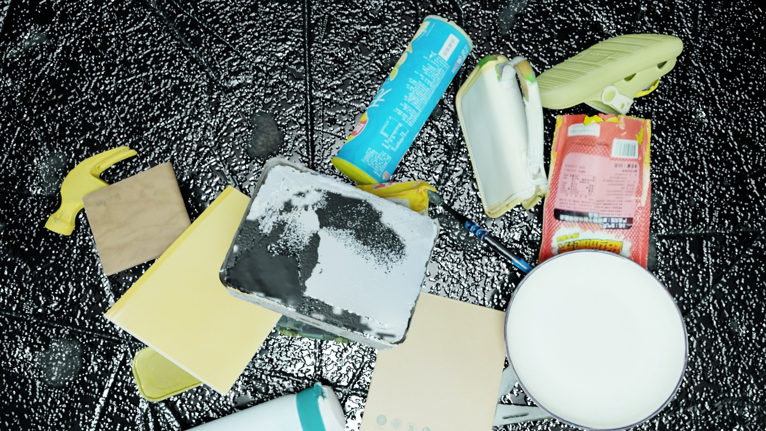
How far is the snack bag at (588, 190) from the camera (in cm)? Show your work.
Opposite edges: (599, 113), (599, 250)
True size across the view ~ 16.0 cm
Size in the image = 250 - 113 = 137 px
Focal length ~ 550 px
Distance = focal length * true size / size in the image = 550 * 16.0 / 137 = 64.2 cm
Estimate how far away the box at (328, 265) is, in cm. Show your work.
Opposite edges: (241, 219), (421, 289)
True size across the view ~ 19.8 cm
Size in the image = sqrt((421 - 241)**2 + (289 - 219)**2) = 193 px
Distance = focal length * true size / size in the image = 550 * 19.8 / 193 = 56.4 cm
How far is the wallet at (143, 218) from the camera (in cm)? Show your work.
Opposite edges: (93, 237), (184, 202)
True size across the view ~ 11.2 cm
Size in the image = sqrt((184 - 93)**2 + (237 - 202)**2) = 97 px
Distance = focal length * true size / size in the image = 550 * 11.2 / 97 = 63.5 cm
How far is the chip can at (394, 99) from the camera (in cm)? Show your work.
Opposite edges: (456, 24), (353, 181)
True size across the view ~ 22.4 cm
Size in the image = sqrt((456 - 353)**2 + (181 - 24)**2) = 188 px
Distance = focal length * true size / size in the image = 550 * 22.4 / 188 = 65.5 cm
